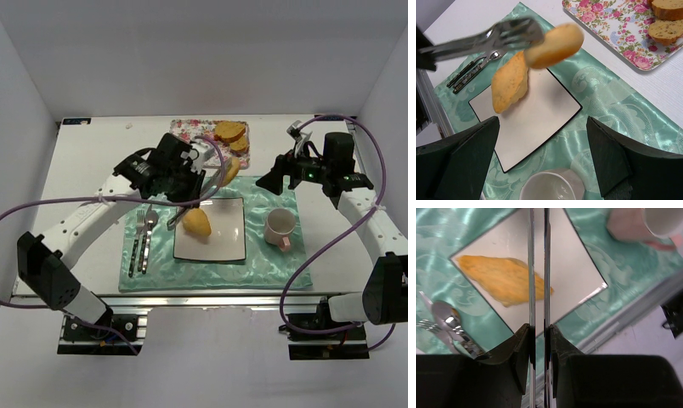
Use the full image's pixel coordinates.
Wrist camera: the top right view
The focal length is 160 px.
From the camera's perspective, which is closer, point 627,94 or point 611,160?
point 611,160

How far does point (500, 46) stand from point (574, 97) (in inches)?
7.39

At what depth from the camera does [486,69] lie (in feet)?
1.539

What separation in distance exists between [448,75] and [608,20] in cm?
49.5

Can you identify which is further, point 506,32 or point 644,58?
point 644,58

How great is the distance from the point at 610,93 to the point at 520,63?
21.0cm

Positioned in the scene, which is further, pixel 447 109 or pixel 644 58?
pixel 447 109

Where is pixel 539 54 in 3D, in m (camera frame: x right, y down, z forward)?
(-0.013, -0.064, 0.218)

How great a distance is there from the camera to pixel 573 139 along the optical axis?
331 mm

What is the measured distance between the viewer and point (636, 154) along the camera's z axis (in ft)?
0.235

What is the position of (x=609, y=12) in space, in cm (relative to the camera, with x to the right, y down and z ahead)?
(14.4, -21.7, 38.8)

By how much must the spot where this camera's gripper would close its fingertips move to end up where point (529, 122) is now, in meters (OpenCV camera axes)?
(-0.038, 0.028, 0.216)

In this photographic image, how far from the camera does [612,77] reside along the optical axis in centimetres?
33.7

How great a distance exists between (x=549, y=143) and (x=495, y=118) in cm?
22.5

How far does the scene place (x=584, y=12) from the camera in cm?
41.2

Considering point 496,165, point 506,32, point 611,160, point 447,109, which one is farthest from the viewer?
point 447,109

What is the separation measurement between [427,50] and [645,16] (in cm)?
41.6

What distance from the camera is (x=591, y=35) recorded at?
39.0cm

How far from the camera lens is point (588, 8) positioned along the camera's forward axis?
1.350 ft

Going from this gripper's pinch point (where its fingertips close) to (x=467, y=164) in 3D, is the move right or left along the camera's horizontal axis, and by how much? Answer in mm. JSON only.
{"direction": "left", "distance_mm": 38}

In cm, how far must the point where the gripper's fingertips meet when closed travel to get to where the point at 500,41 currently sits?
11.5

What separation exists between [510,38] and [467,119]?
1.059ft

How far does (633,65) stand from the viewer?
0.337 meters

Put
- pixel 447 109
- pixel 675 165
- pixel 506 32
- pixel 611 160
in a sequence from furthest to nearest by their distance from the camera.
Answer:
pixel 447 109 → pixel 506 32 → pixel 611 160 → pixel 675 165

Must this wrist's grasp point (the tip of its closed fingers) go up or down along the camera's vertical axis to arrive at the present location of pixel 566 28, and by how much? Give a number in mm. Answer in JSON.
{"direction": "up", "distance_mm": 116}

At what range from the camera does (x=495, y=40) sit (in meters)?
0.196

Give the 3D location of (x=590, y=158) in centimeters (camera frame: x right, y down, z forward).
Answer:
(7.7, 10.7, 31.0)
